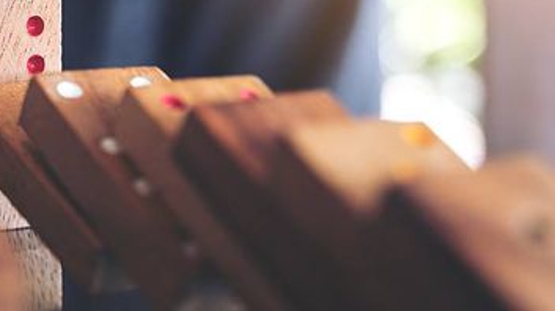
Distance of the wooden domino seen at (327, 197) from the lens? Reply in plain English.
From the viewpoint of this photo, the wooden domino seen at (327, 197) is 26 centimetres away.
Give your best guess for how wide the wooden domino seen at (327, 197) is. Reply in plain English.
The wooden domino seen at (327, 197) is approximately 3 centimetres in width.
